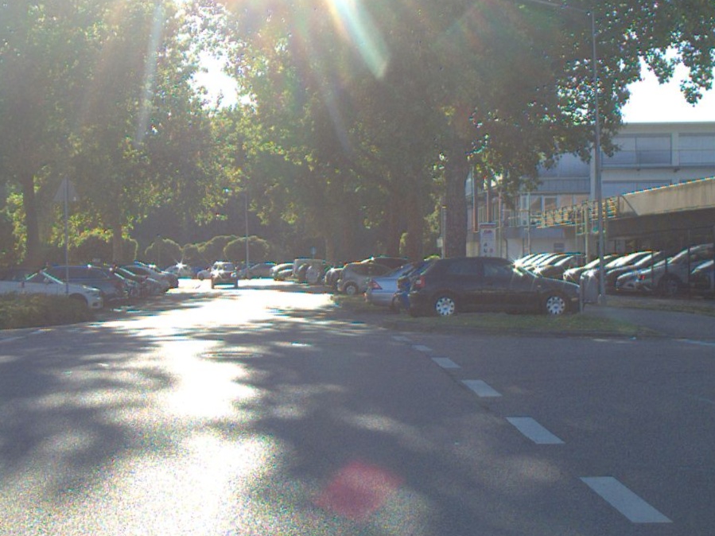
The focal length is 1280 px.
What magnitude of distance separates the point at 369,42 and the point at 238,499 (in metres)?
27.3

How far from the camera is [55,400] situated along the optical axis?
13.3 m

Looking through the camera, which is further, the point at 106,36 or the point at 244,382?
the point at 106,36

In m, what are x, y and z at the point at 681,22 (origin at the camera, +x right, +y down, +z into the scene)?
(9.13, -6.58, 36.49)

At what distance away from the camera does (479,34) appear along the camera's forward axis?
3555cm

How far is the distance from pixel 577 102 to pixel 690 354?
2939cm

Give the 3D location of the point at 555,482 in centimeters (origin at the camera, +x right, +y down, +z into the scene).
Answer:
(138, 143, 902)

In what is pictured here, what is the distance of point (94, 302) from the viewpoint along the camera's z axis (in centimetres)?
4122

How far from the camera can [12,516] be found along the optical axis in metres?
7.69

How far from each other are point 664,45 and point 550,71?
21.2ft

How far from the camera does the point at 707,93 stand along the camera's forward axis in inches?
1529

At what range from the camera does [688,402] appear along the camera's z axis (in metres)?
13.3

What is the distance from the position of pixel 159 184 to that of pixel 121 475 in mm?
70417

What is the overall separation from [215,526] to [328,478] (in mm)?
1713

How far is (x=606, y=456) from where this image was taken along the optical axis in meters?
10.1

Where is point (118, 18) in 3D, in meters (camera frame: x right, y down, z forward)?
(-8.92, -8.84, 47.56)

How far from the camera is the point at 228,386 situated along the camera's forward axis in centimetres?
1430

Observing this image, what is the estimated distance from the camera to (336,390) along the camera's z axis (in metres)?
14.1

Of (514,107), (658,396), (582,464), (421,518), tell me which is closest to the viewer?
(421,518)

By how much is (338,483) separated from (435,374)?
7132 mm

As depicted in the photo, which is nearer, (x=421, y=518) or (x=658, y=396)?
(x=421, y=518)

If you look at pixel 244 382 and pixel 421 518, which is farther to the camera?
pixel 244 382

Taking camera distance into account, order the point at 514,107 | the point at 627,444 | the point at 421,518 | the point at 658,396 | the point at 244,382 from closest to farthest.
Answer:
1. the point at 421,518
2. the point at 627,444
3. the point at 658,396
4. the point at 244,382
5. the point at 514,107
